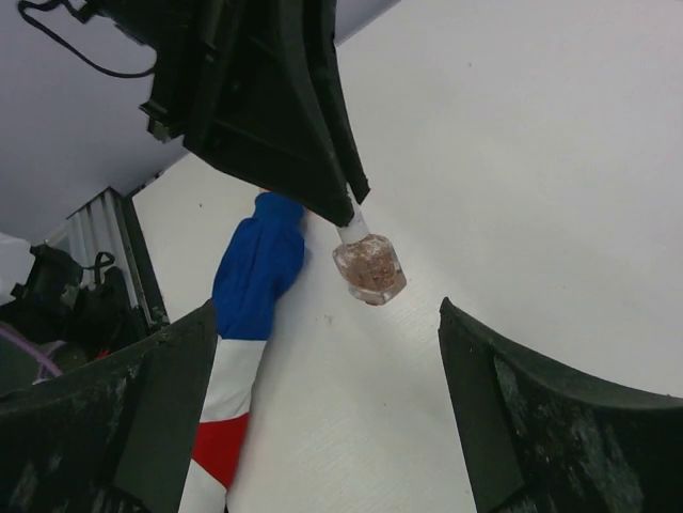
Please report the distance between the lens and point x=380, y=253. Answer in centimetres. Estimated at 22.5 centimetres.
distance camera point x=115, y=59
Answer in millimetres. About 588 millimetres.
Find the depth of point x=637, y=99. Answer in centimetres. 42.8 centimetres from the camera.
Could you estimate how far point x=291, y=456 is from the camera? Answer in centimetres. About 37.5 centimetres.
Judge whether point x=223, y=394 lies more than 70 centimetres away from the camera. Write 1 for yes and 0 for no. 0
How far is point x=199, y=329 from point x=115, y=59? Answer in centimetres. The distance is about 61.8 centimetres.
